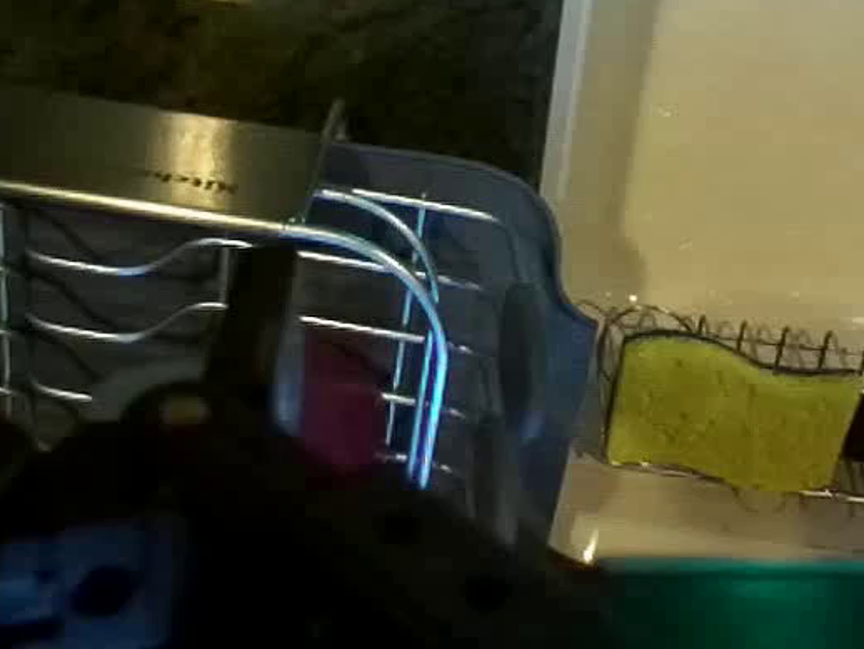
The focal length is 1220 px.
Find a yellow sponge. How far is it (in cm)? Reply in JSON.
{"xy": [723, 417], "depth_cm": 61.0}
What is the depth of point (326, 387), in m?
0.453
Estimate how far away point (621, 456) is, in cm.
62.6
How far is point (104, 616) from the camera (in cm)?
11.5
